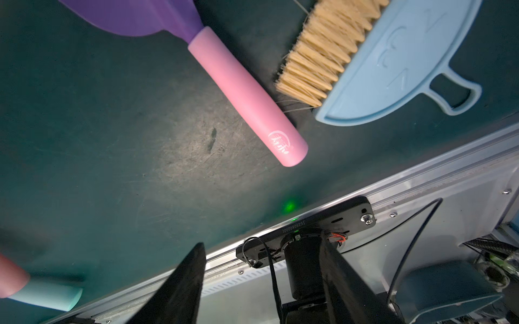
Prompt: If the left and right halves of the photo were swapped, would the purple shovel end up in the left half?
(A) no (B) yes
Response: A

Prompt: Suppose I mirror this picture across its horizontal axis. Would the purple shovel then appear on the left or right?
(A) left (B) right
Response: A

